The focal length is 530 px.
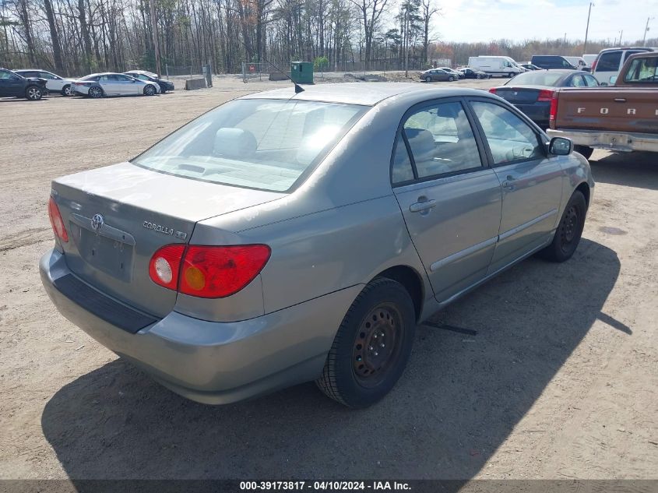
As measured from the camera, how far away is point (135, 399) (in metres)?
3.12

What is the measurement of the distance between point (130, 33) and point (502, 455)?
74.6m

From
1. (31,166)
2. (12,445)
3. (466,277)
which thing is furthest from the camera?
(31,166)

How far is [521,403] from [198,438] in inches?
72.5

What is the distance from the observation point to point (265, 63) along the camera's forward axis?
178 ft

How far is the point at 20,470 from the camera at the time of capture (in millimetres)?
2580

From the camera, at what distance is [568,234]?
17.3 feet

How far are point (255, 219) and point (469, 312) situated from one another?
245cm

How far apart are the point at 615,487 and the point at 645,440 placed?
1.45 feet

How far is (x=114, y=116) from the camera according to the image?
1944 centimetres

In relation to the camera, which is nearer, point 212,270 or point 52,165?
point 212,270

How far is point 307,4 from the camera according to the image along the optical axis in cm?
7319

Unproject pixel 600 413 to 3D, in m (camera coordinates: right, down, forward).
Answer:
(1.54, 0.95, 3.02)

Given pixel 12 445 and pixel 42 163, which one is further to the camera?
pixel 42 163

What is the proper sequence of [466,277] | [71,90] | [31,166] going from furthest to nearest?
1. [71,90]
2. [31,166]
3. [466,277]

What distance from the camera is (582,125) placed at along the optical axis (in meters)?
8.87

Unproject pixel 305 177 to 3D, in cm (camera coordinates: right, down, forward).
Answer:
(-12, -35, 272)

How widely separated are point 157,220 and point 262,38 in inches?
2995

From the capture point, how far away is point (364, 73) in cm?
5894

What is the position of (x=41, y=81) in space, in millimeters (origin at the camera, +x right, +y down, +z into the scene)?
(-14780, -8492, 27406)

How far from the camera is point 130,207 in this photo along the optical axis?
254 centimetres

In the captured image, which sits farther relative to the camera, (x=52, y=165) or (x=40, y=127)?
(x=40, y=127)

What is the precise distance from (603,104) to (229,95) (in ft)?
82.9
